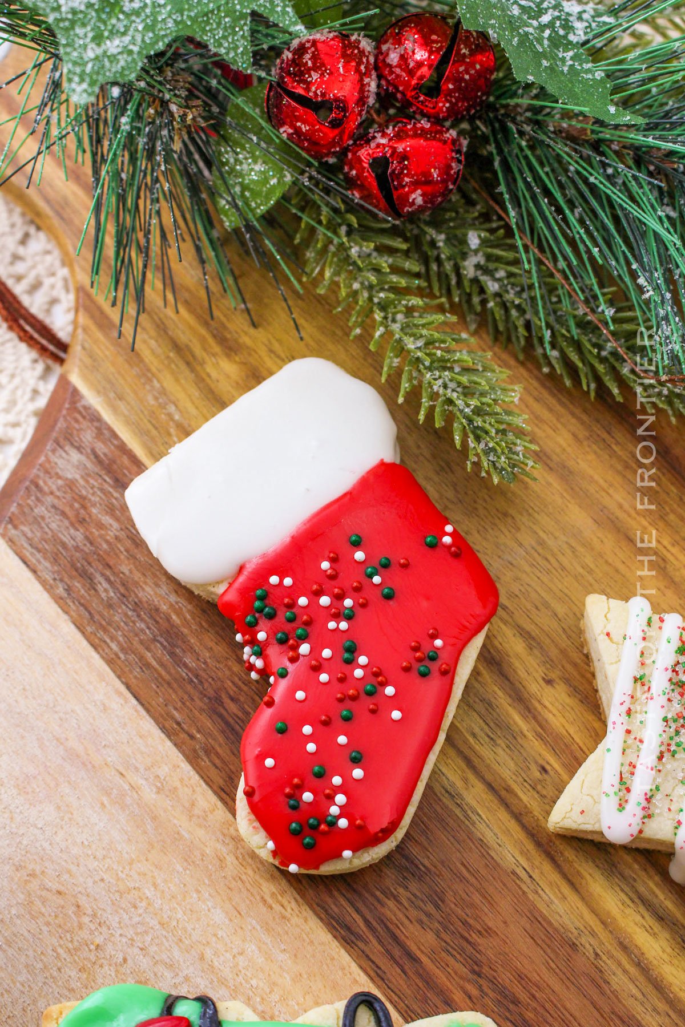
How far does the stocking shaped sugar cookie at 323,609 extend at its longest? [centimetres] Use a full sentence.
The span of the stocking shaped sugar cookie at 323,609 along its longest direction is 9.3 centimetres.
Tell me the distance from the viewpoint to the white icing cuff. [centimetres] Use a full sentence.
The range from the camera to the white icing cuff is 23.0 centimetres.
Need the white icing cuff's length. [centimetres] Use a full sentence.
The estimated length of the white icing cuff is 5.1 centimetres.
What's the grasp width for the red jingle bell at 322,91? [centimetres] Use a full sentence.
The red jingle bell at 322,91 measures 2.1 centimetres across.
